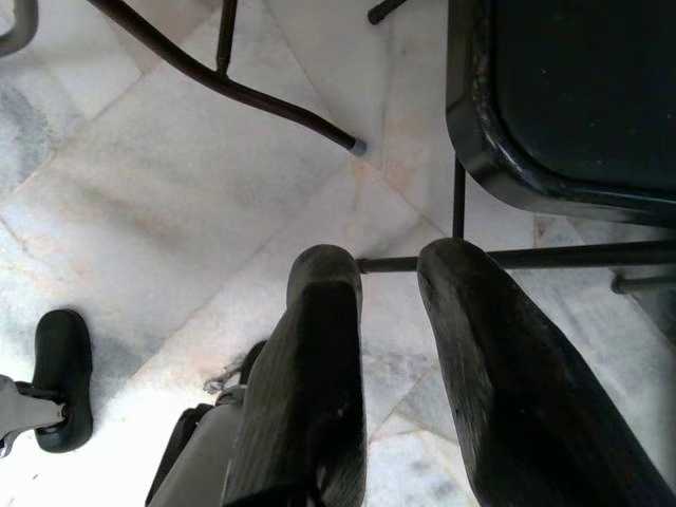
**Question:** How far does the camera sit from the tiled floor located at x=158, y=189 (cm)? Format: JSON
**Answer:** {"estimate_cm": 65.7}

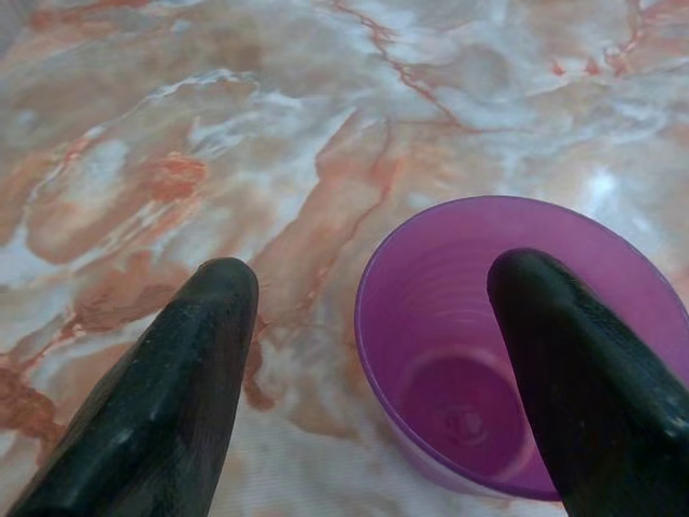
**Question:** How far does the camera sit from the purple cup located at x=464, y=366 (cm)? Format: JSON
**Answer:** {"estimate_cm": 16.8}

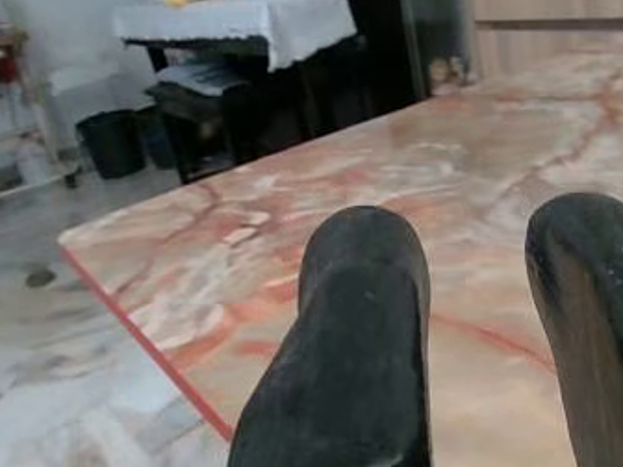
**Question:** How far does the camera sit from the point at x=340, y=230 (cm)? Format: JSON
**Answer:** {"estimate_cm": 9.7}

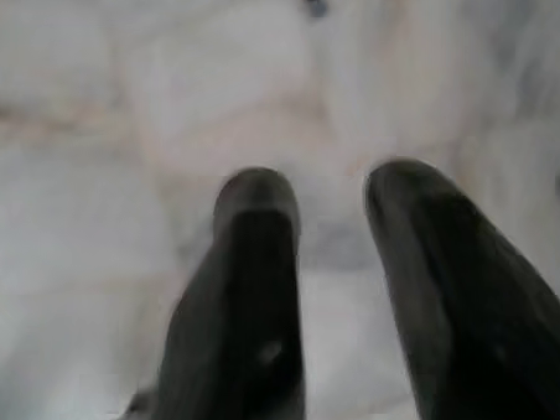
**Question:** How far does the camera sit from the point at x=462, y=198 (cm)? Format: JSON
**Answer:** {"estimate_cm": 8.1}

